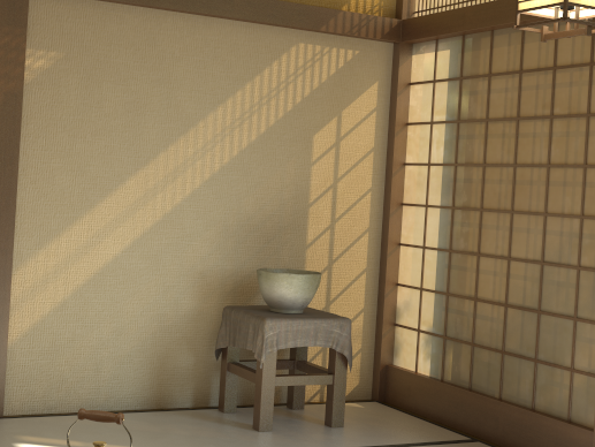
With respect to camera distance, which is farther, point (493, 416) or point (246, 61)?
point (246, 61)

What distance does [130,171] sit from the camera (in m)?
5.59

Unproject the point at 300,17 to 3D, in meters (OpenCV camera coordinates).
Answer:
(0.02, -1.21, 5.97)

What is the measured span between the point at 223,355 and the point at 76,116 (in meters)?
1.55

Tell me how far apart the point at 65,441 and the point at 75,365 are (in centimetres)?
71

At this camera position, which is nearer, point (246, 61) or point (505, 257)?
point (505, 257)

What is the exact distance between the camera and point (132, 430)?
5.18 metres

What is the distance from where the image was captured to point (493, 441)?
550 cm

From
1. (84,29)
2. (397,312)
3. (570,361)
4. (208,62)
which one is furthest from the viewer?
(397,312)

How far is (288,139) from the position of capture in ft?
19.9

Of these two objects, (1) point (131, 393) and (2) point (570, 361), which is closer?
(2) point (570, 361)

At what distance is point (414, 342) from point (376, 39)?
1.86 meters

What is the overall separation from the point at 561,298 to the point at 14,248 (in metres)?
2.81

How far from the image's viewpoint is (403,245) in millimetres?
6356

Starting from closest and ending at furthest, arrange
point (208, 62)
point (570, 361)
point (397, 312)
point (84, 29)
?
point (570, 361) → point (84, 29) → point (208, 62) → point (397, 312)

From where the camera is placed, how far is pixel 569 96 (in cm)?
516

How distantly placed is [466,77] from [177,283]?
6.65 ft

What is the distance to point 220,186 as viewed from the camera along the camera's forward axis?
586 cm

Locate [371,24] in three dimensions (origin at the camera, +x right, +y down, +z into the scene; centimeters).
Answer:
(45, -121, 621)

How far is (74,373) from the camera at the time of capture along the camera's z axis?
5506mm

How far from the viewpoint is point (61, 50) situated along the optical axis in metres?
5.36

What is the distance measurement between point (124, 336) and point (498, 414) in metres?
2.06

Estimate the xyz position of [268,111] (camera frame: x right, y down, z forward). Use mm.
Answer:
(-170, -661, 5984)
